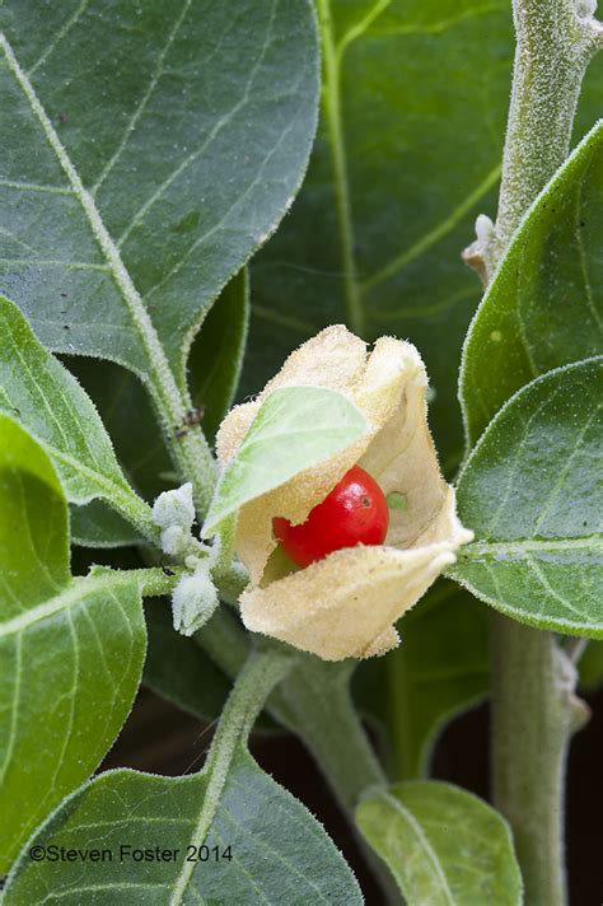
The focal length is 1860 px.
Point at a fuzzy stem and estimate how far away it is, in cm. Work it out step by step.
Location: (532, 748)
Opposite edges: (524, 626), (542, 901)
Size in the image = √((542 - 524)² + (901 - 626)²) = 276 px
True size ≈ 1.9 cm
Distance from the camera = focal length × true size / size in the image = 1860 × 1.9 / 276 = 12.8 cm
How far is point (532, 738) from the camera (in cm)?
13.0
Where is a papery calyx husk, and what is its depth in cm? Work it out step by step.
Location: (398, 466)
Opposite edges: (330, 659), (381, 339)
Size in the image = √((381 - 330)² + (659 - 339)²) = 324 px
True size ≈ 1.8 cm
Distance from the camera = focal length × true size / size in the image = 1860 × 1.8 / 324 = 10.3 cm
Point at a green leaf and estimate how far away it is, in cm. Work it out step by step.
Location: (140, 414)
Opposite edges: (74, 538), (247, 281)
Size in the image = √((247 - 74)² + (538 - 281)²) = 310 px
True size ≈ 2.1 cm
Distance from the camera = focal length × true size / size in the image = 1860 × 2.1 / 310 = 12.6 cm
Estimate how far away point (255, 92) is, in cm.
12.0
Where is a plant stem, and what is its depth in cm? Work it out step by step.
Location: (312, 723)
Opposite edges: (223, 608), (398, 901)
Size in the image = √((398 - 223)² + (901 - 608)²) = 341 px
True size ≈ 2.4 cm
Distance from the camera = focal length × true size / size in the image = 1860 × 2.4 / 341 = 13.1 cm
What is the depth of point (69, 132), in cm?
11.7
